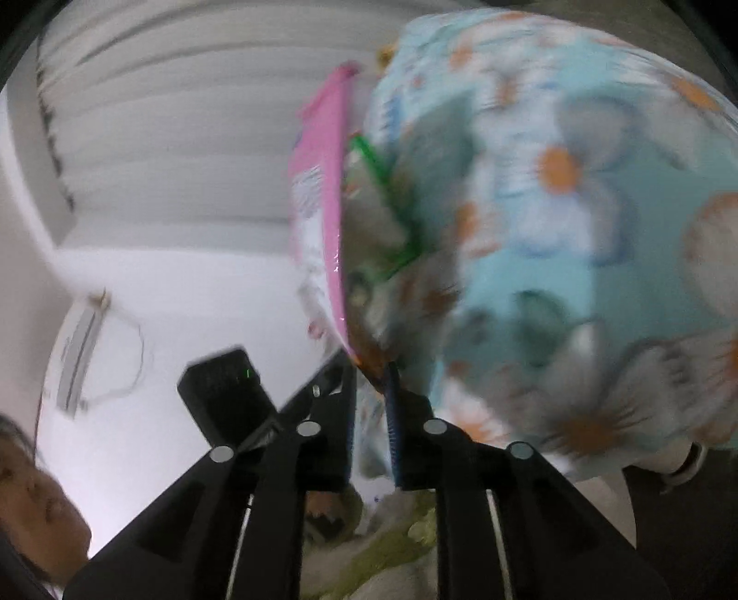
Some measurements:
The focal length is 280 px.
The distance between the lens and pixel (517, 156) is 4.0 in.
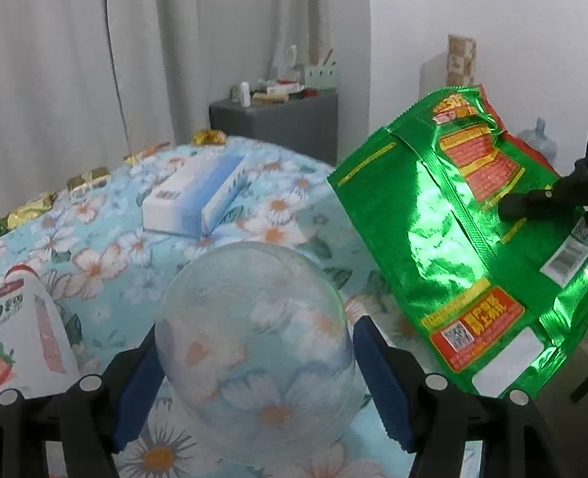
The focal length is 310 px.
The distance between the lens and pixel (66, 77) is 27.5 in.
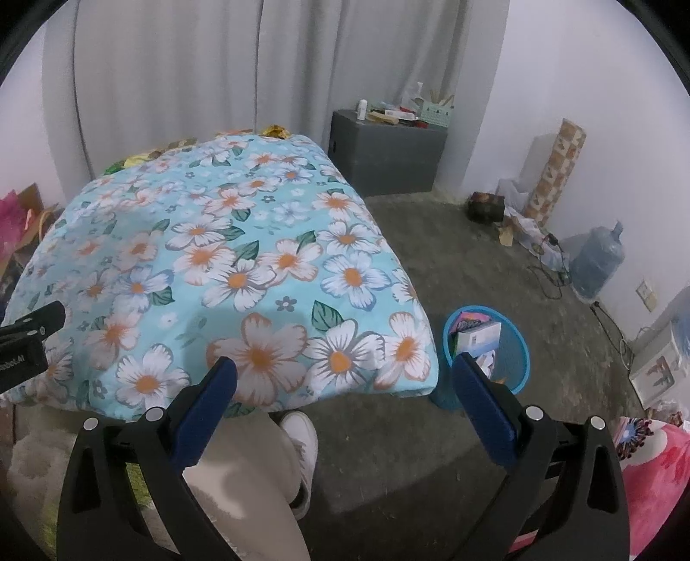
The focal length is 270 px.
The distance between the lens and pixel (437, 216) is 50.8 in.
